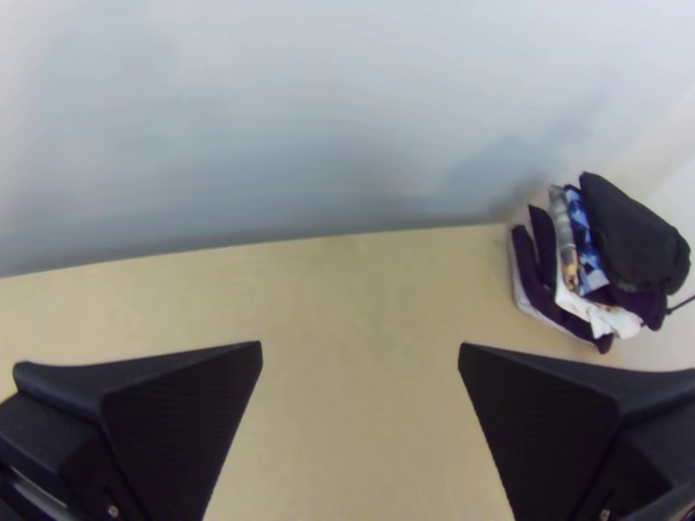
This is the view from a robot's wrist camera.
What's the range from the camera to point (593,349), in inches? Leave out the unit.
21.0
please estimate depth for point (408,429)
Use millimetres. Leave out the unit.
344
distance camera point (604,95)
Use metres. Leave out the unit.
0.472
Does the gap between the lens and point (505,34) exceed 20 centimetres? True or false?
true
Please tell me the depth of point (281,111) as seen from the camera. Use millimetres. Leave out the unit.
374
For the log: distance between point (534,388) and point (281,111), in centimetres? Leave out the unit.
39.6
